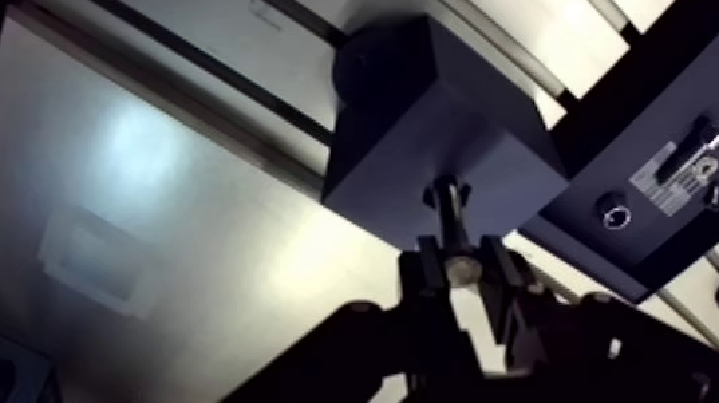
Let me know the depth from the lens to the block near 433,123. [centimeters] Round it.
Roughly 19 cm from the viewpoint.
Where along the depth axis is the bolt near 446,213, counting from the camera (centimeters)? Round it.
Estimated at 19 cm.
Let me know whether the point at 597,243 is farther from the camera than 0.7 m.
no
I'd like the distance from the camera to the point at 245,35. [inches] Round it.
I'd estimate 9 in.
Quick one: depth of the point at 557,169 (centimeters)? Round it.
Estimated at 20 cm.
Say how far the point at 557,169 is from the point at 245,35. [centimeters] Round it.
Roughly 16 cm in a straight line.
